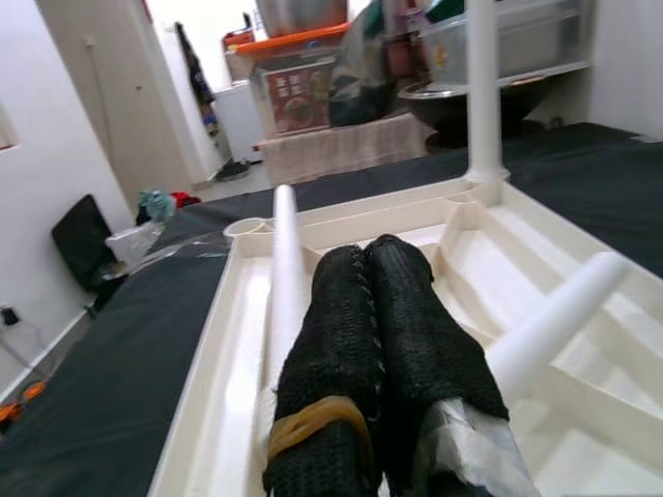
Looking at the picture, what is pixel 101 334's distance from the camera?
44.8 cm

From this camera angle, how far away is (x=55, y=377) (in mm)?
397

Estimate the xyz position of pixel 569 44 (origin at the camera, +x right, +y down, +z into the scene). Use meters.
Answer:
(0.453, -0.385, 0.793)

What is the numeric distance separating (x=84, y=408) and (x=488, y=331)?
0.333 meters

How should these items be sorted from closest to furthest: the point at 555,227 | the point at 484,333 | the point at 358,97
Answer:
the point at 484,333 < the point at 555,227 < the point at 358,97

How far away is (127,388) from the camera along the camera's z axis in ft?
1.179

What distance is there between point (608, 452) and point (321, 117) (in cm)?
113.4

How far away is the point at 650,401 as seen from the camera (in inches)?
9.12

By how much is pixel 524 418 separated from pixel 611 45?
79.2cm

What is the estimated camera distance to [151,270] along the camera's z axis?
56.6cm

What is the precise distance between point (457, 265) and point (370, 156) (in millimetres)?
880

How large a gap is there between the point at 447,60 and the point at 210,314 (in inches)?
30.94

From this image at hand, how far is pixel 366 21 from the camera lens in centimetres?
112.2

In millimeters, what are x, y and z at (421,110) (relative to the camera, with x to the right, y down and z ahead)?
(201, -306, 943)

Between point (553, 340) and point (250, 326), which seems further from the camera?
point (250, 326)

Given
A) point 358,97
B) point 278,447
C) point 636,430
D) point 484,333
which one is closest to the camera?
point 278,447

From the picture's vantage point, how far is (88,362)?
40.6 centimetres

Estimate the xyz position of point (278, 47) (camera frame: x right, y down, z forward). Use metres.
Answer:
(-0.153, -0.552, 1.157)

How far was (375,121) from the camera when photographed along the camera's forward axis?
1.207 metres

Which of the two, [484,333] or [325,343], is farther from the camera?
[484,333]

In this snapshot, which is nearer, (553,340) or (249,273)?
(553,340)

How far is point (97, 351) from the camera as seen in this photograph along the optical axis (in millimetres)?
421

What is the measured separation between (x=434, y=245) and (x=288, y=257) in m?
0.140
